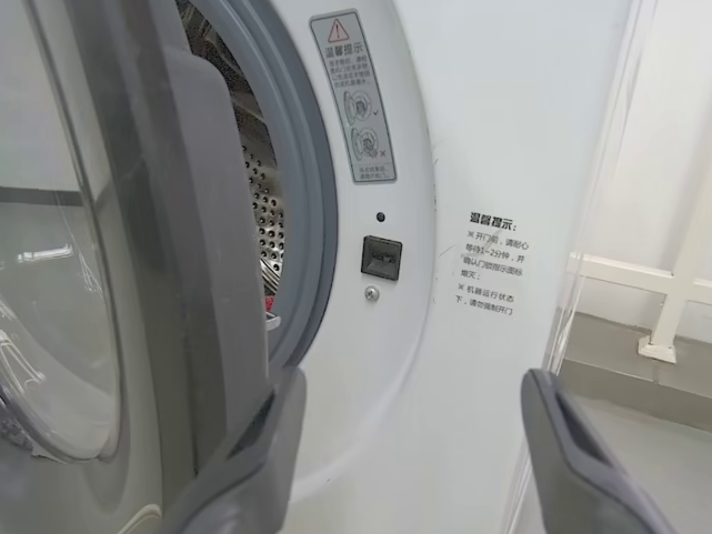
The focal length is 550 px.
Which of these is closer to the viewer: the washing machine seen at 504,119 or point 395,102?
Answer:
the washing machine seen at 504,119
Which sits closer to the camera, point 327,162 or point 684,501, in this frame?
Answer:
point 327,162
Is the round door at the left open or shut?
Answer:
The door is open.
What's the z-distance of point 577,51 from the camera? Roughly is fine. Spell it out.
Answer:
two hundred eight millimetres
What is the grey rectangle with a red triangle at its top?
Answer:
A warning label
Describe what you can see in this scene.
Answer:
A white front-loading washing machine fills most of the view, with its glass door swung aside and part of the metal drum showing. Printed Chinese notices are on its front, and two grey gripper fingers reach in from the bottom. On the right are a white railing and a grey ledge.
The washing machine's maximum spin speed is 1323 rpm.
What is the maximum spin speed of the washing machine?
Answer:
1323 rpm
